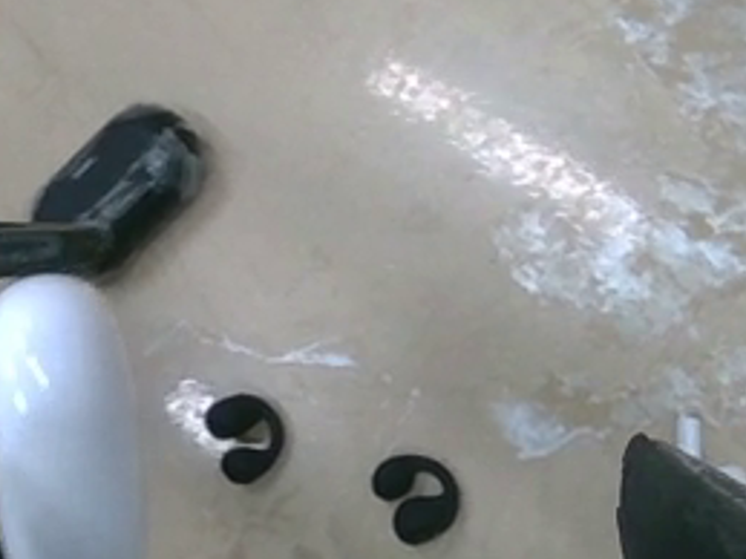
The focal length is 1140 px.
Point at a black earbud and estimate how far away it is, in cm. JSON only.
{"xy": [430, 514], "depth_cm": 32.3}
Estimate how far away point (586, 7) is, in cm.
33.9
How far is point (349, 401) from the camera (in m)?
0.348
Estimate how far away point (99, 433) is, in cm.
16.6
